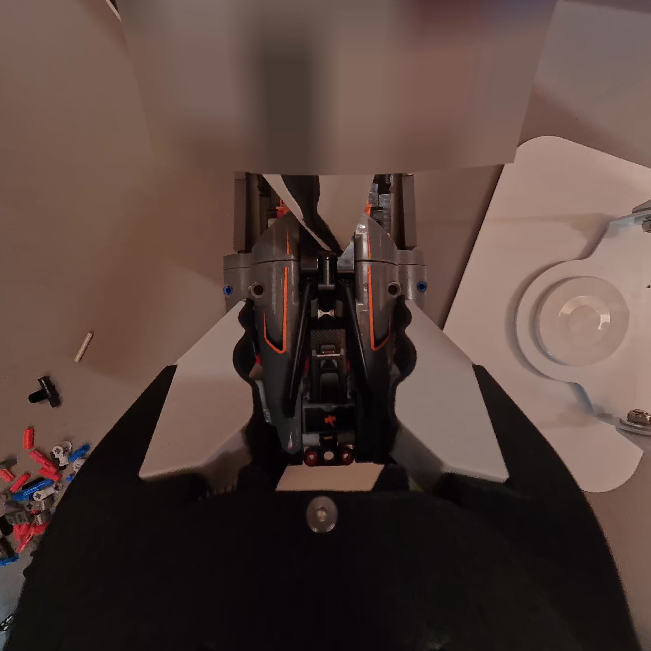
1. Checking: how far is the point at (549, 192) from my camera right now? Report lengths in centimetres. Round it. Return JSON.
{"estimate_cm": 19}
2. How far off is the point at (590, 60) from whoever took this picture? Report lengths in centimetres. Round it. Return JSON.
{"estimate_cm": 19}
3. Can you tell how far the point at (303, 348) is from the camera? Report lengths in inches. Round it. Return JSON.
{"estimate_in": 5}
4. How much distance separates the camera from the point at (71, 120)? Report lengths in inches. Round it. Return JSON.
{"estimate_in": 8}
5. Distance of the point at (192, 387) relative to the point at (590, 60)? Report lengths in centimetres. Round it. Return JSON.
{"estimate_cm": 31}
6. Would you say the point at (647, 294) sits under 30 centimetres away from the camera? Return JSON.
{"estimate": true}
